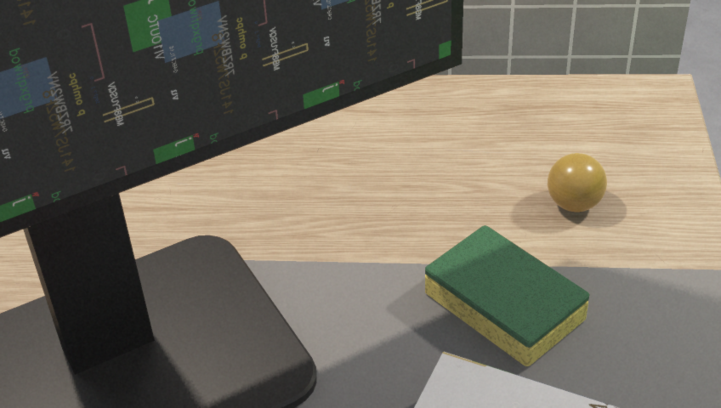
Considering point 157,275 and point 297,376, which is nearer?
point 297,376

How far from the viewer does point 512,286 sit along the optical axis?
760 mm

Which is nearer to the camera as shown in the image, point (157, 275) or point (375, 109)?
point (157, 275)

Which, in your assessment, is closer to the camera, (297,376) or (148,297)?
(297,376)

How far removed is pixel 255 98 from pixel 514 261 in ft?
0.73

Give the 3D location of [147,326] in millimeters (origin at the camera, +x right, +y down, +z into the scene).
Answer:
(-138, 79, 746)

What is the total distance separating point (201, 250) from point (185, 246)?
1.3cm

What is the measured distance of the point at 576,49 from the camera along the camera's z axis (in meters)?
1.06

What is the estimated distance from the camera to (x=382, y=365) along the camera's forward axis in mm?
748

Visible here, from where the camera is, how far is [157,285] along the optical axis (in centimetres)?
79.4

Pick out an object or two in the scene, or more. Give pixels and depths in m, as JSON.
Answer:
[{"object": "ball", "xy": [576, 182], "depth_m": 0.820}]

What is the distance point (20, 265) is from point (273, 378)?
0.22 m

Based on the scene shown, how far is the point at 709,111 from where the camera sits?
2.39 metres

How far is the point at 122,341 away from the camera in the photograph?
2.437ft

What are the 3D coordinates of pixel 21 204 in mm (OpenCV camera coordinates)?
(-184, 0, 626)

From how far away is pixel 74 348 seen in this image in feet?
2.38

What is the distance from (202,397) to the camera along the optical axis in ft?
2.37

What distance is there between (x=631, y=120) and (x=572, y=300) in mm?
233
